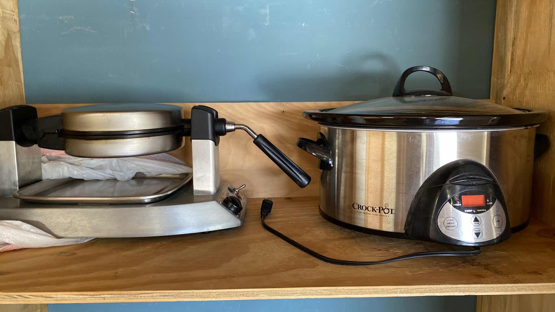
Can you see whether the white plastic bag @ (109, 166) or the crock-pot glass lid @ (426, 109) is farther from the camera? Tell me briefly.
The farther one is the white plastic bag.

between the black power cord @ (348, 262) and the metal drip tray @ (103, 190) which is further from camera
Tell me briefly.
The more distant is the metal drip tray.

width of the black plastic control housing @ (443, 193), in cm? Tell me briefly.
Somewhere near 13.5 cm.

